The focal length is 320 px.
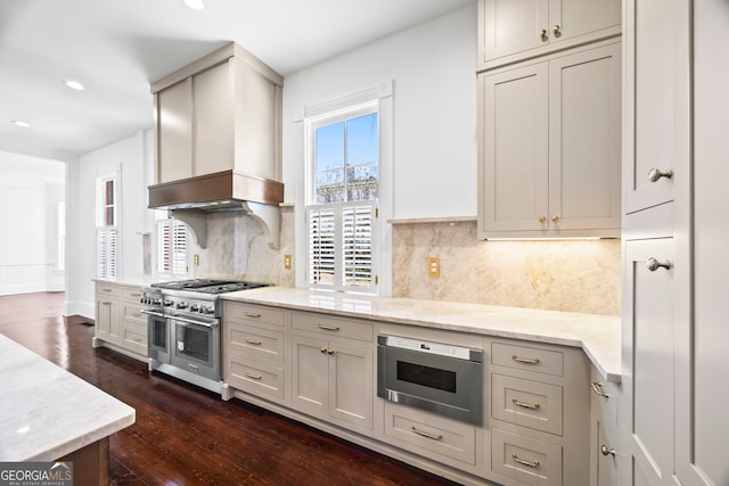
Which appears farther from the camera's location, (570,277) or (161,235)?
(161,235)

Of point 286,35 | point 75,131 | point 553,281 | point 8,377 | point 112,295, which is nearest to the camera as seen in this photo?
point 8,377

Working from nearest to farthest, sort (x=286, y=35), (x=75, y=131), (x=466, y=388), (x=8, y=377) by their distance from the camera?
(x=8, y=377) < (x=466, y=388) < (x=286, y=35) < (x=75, y=131)

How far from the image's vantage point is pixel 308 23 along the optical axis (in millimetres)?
2541

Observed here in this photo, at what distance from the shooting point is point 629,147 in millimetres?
1037

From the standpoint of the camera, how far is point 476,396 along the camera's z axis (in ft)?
5.62

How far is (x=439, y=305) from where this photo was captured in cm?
229

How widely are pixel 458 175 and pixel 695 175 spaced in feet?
5.81

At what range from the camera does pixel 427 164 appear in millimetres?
2520

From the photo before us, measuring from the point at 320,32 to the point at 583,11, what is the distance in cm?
187

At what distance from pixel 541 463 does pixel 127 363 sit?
13.9 ft

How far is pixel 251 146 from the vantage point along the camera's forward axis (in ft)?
9.95

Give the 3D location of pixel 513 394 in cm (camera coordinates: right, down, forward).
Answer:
(76, 78, 164)

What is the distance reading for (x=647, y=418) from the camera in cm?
88

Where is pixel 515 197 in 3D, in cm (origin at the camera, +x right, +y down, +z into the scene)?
(90, -27, 192)

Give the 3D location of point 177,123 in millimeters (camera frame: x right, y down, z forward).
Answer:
(-1941, -1239, 3318)

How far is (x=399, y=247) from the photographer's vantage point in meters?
2.63

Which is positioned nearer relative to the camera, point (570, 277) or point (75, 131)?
point (570, 277)

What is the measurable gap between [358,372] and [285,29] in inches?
107

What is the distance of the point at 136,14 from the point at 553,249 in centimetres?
346

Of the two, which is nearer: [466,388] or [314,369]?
[466,388]

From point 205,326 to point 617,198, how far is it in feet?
10.2

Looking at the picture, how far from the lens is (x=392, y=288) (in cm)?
265
